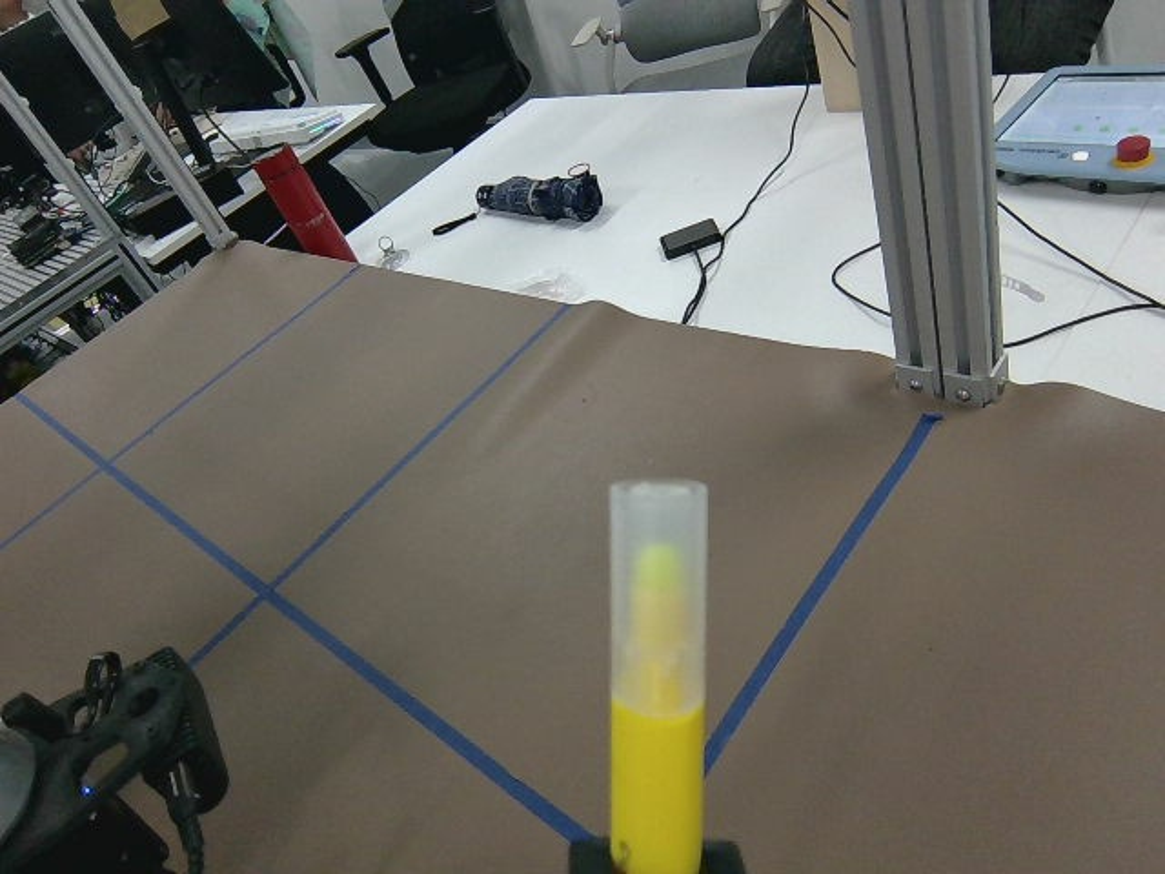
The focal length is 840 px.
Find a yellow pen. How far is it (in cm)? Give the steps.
Location: (658, 518)
Edge pixels: (612, 677), (703, 677)
Apparent size = 703 − 612 = 91 px
Real size ≈ 1.5 cm
Depth = focal length × real size ÷ apparent size = 840 × 1.5 ÷ 91 = 13.8 cm
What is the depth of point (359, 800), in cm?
51.4
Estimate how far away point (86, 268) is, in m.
1.786
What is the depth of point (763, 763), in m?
0.443
